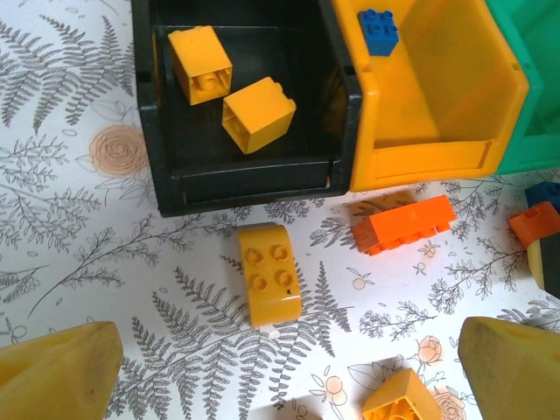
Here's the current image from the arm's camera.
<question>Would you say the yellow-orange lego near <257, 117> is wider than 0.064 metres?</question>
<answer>No.</answer>
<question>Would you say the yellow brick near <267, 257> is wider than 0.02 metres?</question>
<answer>Yes.</answer>
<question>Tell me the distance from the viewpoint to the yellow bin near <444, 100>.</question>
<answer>About 28.5 centimetres.</answer>
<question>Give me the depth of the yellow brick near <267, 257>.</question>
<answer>About 21.0 centimetres.</answer>
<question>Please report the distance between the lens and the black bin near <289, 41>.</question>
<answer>About 27.6 centimetres.</answer>
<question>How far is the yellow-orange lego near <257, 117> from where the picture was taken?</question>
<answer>About 22.5 centimetres.</answer>
